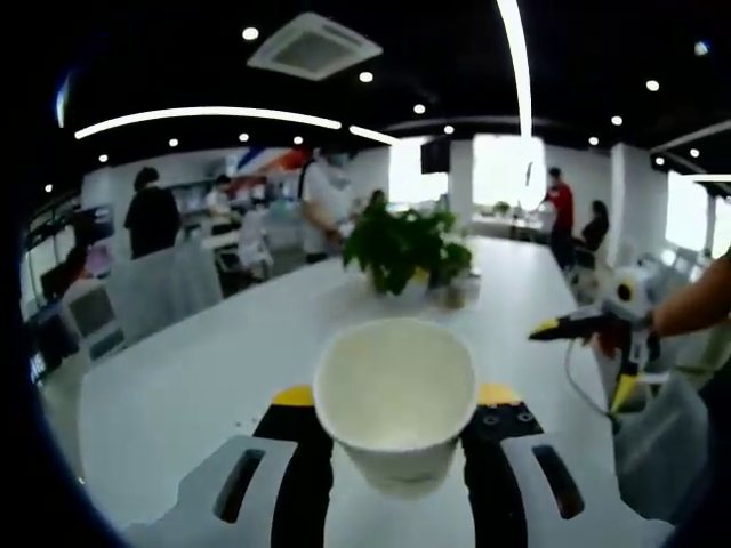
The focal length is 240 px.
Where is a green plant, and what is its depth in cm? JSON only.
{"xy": [394, 246], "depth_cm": 60.9}
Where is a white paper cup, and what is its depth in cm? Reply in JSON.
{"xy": [394, 379], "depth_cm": 10.1}
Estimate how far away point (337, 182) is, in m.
1.359
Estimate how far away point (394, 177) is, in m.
5.731
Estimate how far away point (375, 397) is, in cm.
9.8
